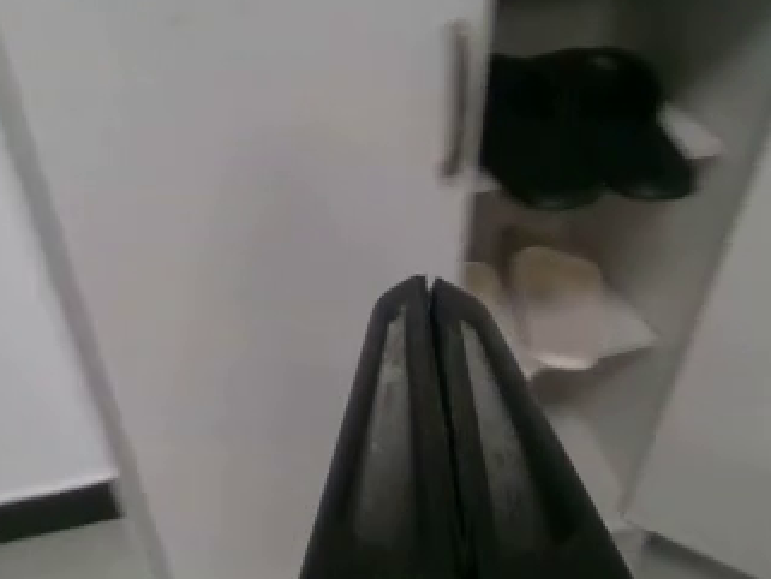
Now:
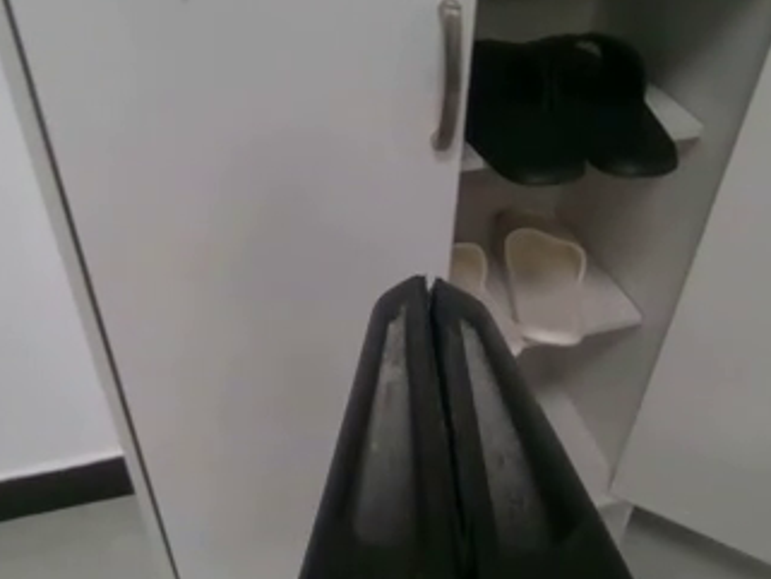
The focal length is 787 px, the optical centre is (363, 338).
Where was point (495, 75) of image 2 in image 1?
[508, 93]
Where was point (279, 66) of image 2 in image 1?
[281, 89]
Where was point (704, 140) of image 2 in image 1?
[724, 157]
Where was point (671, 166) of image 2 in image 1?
[689, 189]
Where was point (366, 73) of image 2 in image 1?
[372, 96]
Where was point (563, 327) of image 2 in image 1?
[576, 350]
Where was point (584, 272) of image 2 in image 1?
[598, 292]
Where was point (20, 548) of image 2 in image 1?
[17, 573]
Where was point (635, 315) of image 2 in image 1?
[651, 337]
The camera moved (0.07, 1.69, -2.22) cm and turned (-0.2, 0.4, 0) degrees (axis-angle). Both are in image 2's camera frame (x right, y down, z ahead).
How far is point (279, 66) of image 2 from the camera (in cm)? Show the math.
Match in image 1: (281, 89)
Lens distortion: small
Corrected for the turn = (281, 89) rotated by (0.2, -0.4, 0) degrees = (275, 86)
Parallax in y = 86 - 66 = 20 px
Pixels from centre = 86 - 338 = -252 px
Depth = (focal length · move down - pixels from centre · move ahead) / parallax = (787 · 1.69 - (-252) · (-2.22)) / 20 = (1330.03 - 559.44) / 20 = 770.59 / 20 = 38.5 cm
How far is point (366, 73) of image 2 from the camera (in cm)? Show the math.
Match in image 1: (372, 96)
Lens distortion: small
Corrected for the turn = (372, 96) rotated by (0.2, -0.4, 0) degrees = (367, 93)
Parallax in y = 93 - 73 = 20 px
Pixels from centre = 93 - 338 = -245 px
Depth = (focal length · move down - pixels from centre · move ahead) / parallax = (787 · 1.69 - (-245) · (-2.22)) / 20 = (1330.03 - 543.9) / 20 = 786.13 / 20 = 39.3 cm
